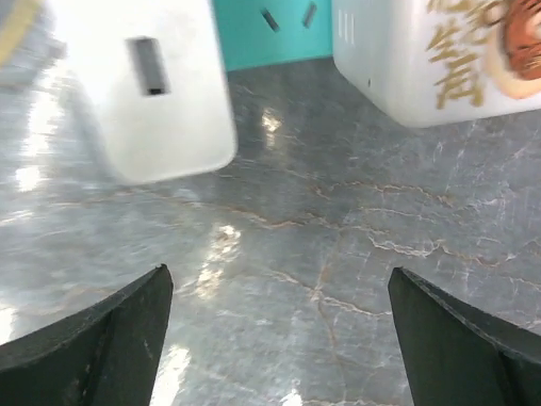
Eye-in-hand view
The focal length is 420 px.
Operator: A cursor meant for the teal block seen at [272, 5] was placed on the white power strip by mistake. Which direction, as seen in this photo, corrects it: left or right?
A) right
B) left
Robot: A) right
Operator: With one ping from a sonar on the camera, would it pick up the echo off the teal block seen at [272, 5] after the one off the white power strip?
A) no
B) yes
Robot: B) yes
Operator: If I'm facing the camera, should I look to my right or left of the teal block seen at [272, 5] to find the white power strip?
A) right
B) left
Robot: A) right
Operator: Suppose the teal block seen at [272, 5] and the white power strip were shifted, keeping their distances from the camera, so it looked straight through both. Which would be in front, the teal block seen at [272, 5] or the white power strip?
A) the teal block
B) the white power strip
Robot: B) the white power strip
